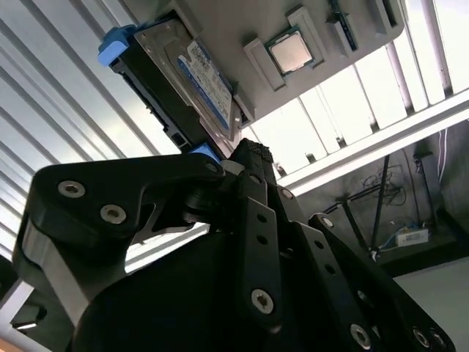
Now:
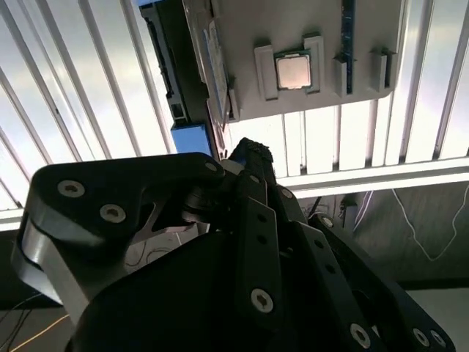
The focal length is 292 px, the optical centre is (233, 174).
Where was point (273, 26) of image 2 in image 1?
[253, 19]
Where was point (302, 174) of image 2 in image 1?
[341, 147]
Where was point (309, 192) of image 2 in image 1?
[354, 164]
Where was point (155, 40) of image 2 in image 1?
[134, 87]
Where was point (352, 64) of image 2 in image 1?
[345, 19]
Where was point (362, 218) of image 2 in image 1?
[445, 166]
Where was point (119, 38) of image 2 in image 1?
[127, 90]
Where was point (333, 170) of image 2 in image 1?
[373, 131]
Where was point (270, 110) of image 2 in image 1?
[283, 98]
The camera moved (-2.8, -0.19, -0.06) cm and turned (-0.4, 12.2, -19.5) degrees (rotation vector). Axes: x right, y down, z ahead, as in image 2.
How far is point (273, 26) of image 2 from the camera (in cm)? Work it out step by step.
In image 1: (253, 19)
Lens distortion: small
Without the rotation = (253, 19) rotated by (0.4, -12.2, 19.5) degrees = (243, 23)
Parallax in x = 243 - 273 = -30 px
Pixels from centre = 243 - 233 = 10 px
Depth = (focal length * move right - pixels from centre * move ahead) / parallax = (292 * (-2.8) - 10 * (-0.06)) / (-30) = (-817.6 - (-0.6)) / (-30) = -817 / (-30) = 27.2 cm
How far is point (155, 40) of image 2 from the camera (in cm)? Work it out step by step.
In image 1: (134, 87)
Lens distortion: small
Without the rotation = (134, 87) rotated by (0.4, -12.2, 19.5) degrees = (99, 35)
Parallax in x = 99 - 155 = -56 px
Pixels from centre = 99 - 233 = -134 px
Depth = (focal length * move right - pixels from centre * move ahead) / parallax = (292 * (-2.8) - (-134) * (-0.06)) / (-56) = (-817.6 - 8.04) / (-56) = -825.64 / (-56) = 14.7 cm
